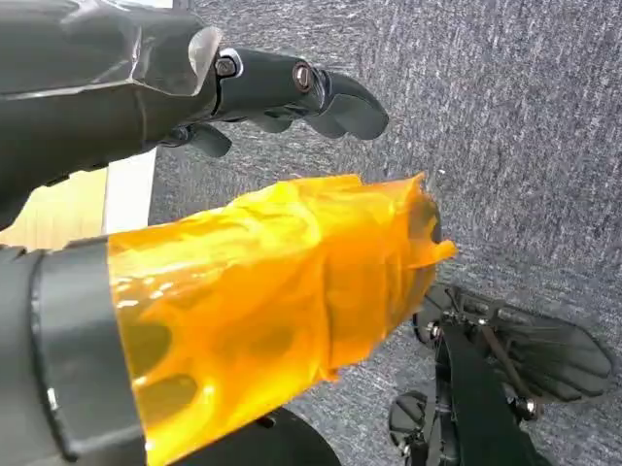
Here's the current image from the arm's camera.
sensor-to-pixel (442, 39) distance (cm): 40
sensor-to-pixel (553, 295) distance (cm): 36
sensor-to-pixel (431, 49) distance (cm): 41
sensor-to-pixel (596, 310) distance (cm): 34
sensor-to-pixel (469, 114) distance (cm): 39
